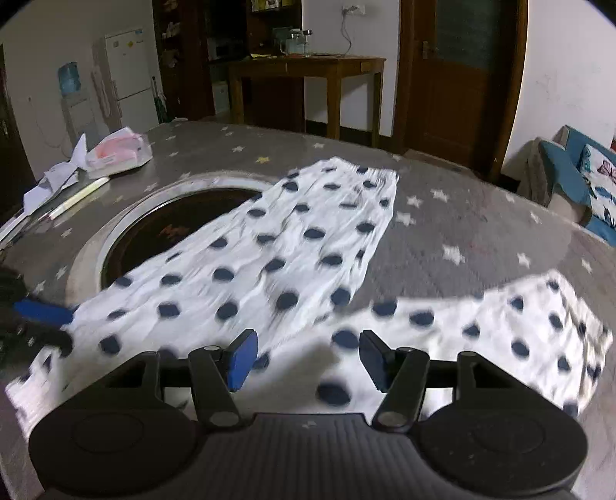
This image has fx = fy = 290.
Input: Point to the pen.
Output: column 77, row 196
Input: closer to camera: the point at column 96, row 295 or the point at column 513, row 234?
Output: point at column 96, row 295
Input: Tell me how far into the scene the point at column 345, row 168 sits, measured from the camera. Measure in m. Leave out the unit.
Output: 0.385
